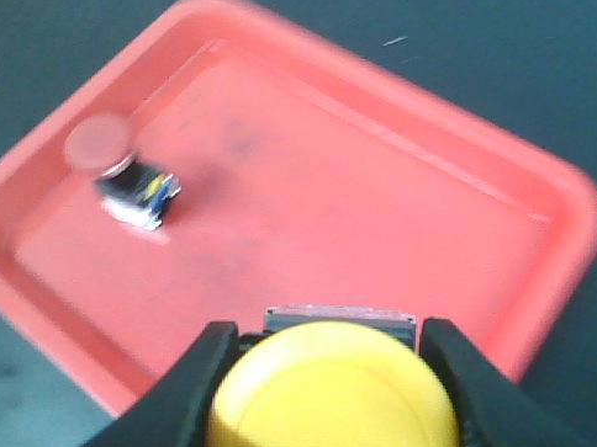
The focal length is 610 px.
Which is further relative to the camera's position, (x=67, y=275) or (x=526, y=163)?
(x=67, y=275)

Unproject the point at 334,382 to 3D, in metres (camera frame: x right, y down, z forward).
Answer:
(0.006, 0.025, 0.094)

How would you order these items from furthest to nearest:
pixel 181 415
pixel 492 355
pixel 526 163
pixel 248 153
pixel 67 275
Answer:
1. pixel 248 153
2. pixel 67 275
3. pixel 526 163
4. pixel 492 355
5. pixel 181 415

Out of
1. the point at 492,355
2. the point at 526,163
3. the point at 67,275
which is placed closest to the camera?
the point at 492,355

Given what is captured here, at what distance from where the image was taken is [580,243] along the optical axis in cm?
33.3

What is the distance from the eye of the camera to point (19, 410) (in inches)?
14.39

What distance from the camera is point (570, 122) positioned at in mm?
409

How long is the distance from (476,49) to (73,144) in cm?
29.0

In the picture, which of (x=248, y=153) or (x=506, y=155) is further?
(x=248, y=153)

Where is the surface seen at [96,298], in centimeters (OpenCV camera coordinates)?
(-12.4, 4.7, 38.8)

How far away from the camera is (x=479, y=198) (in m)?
0.388

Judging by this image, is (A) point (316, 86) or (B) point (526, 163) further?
(A) point (316, 86)

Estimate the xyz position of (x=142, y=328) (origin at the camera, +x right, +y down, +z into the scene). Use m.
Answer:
(-0.093, 0.063, 0.374)

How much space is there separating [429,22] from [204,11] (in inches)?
6.76

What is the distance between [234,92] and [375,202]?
0.140 m

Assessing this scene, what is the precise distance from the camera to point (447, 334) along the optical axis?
110mm

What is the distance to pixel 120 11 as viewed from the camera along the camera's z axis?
51.6 cm

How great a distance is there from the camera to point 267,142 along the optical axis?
1.406 ft

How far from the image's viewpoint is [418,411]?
92 millimetres

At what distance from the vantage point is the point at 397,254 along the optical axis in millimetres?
377

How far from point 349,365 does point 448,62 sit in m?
0.393

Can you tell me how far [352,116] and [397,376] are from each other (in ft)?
1.140

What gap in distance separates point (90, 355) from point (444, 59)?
0.313 metres
